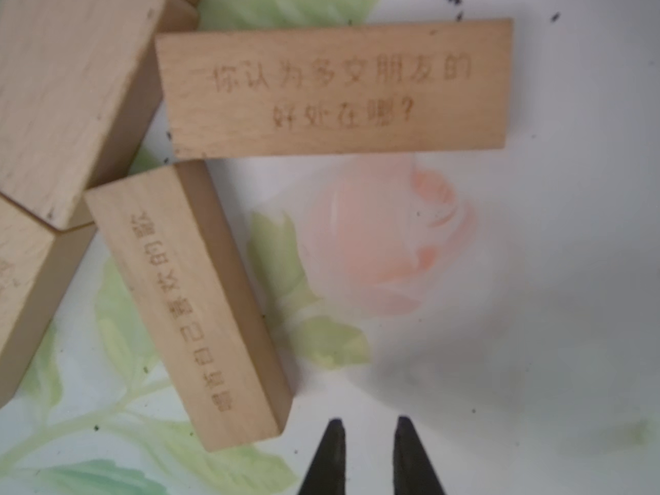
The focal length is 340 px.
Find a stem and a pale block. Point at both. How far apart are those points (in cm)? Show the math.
Stem: at (84, 421), depth ≈ 12.4 cm
Pale block: at (159, 218), depth ≈ 8.8 cm
Gap in the image plane ≈ 8.3 cm
Depth gap = 12.4 − 8.8 = 3.6 cm
Straight-line distance = √(gap in the image plane² + depth gap²) = √(8.3² + 3.6²) = 9.0 cm
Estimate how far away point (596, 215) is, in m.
0.097
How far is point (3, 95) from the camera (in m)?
0.080
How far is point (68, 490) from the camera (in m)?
0.133
